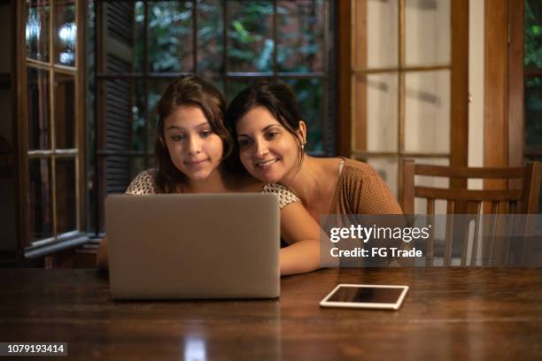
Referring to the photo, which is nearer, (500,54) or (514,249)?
(514,249)

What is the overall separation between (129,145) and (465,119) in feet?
6.93

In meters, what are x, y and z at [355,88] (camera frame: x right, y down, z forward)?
(0.40, -0.44, 3.16)

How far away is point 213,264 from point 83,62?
97.1 inches

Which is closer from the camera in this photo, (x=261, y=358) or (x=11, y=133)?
(x=261, y=358)

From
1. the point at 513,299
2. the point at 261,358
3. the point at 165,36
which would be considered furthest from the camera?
the point at 165,36

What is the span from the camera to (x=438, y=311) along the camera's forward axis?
110 centimetres

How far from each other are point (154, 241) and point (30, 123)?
1926 millimetres

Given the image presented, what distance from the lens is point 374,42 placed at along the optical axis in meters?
3.14

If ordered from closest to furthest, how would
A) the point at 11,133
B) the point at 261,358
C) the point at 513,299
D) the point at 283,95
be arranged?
1. the point at 261,358
2. the point at 513,299
3. the point at 283,95
4. the point at 11,133

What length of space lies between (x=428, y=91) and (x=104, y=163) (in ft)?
5.79

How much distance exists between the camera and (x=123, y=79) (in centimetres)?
353

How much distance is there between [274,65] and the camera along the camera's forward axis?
361 cm

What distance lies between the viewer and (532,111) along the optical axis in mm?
3023

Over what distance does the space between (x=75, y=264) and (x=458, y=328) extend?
258 centimetres

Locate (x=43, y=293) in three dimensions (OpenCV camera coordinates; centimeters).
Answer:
(-44, 22, 128)

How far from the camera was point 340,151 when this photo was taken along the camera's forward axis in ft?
10.5

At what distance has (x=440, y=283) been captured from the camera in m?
1.34

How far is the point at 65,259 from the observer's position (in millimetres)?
3186

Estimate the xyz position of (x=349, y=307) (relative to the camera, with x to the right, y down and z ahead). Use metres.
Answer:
(0.13, 0.21, 1.12)

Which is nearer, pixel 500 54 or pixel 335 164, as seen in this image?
pixel 335 164

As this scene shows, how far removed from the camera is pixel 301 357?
85cm

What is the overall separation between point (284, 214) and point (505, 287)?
1.73 feet
